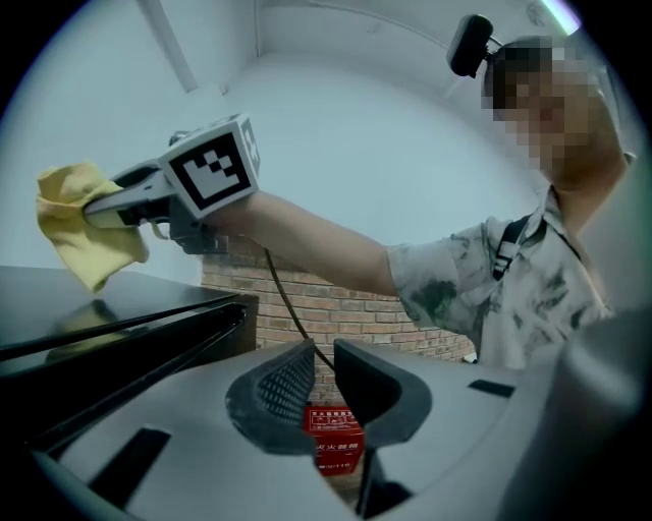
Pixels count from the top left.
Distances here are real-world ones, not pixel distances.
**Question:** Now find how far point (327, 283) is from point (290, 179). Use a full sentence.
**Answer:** Point (290, 179) and point (327, 283) are 20.1 inches apart.

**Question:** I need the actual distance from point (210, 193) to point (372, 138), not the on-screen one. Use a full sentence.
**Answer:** The actual distance between point (210, 193) and point (372, 138) is close to 34.1 inches.

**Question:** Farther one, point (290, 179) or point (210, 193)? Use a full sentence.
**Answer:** Comparing point (210, 193) and point (290, 179), the more distant object is point (290, 179).

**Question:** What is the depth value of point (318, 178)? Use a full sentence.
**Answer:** The scene depth at point (318, 178) is 24.1 inches.

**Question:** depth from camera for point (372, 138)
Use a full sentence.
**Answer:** In camera coordinates, point (372, 138) has a depth of 25.7 inches.

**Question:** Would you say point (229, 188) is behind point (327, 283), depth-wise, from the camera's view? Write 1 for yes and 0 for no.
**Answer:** 0

